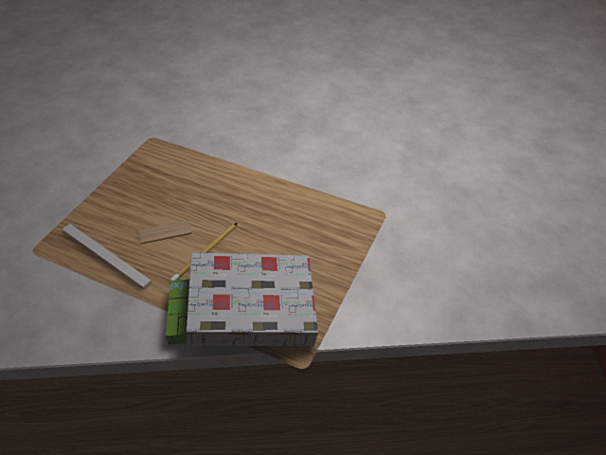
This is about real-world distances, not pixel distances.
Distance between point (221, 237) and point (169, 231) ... 8.4 centimeters
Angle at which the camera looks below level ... 47°
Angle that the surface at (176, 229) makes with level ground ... 1°
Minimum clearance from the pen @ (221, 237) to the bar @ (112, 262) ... 2.6 centimeters
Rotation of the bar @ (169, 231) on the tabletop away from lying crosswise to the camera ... 16°
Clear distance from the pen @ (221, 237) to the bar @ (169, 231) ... 4.0 centimeters
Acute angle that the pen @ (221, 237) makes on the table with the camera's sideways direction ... 53°
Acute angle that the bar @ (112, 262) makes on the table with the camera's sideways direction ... 37°
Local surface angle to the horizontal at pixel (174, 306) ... 0°
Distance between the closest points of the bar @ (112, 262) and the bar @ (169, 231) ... 4.2 centimeters
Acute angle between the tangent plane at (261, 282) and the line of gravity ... 82°
